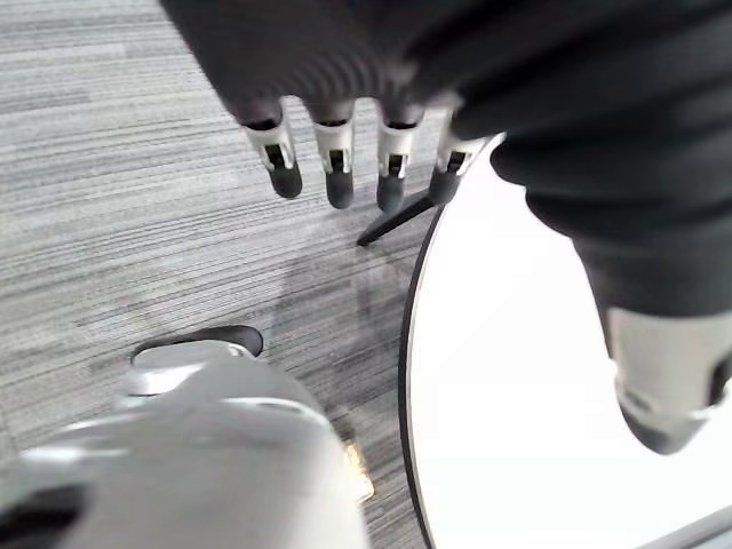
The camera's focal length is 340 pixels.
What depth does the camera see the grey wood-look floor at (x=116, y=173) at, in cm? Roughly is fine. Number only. 52
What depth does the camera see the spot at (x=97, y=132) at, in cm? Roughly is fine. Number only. 51
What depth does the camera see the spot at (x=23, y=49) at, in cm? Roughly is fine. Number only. 49
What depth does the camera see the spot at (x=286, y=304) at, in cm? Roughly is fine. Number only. 58
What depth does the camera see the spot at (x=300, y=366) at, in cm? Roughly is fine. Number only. 58
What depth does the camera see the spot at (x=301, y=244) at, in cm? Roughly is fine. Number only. 59
